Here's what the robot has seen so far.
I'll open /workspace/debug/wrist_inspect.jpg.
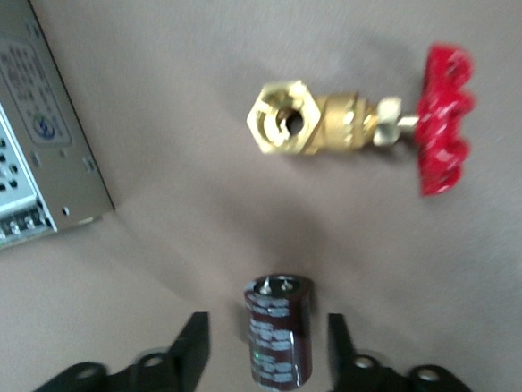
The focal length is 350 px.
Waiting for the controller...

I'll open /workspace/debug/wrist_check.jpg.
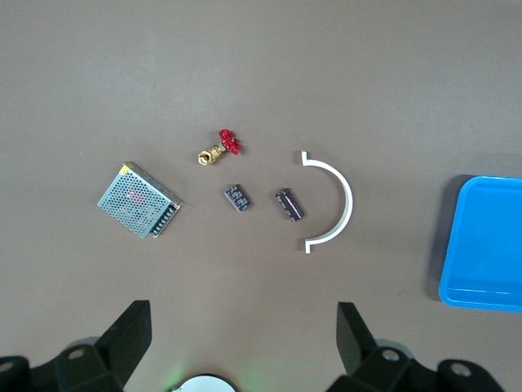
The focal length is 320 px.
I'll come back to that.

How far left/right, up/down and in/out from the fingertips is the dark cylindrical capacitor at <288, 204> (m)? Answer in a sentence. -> Move the gripper 0.057 meters right, 0.014 meters up and 0.434 meters forward.
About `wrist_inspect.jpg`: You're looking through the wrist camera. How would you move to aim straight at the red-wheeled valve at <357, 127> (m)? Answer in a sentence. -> You'd go 0.035 meters right and 0.095 meters up.
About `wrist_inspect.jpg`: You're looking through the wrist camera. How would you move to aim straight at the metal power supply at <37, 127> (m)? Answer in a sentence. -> That's 0.097 meters left and 0.099 meters up.
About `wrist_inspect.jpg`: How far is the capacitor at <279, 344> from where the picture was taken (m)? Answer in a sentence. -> It's 0.147 meters away.
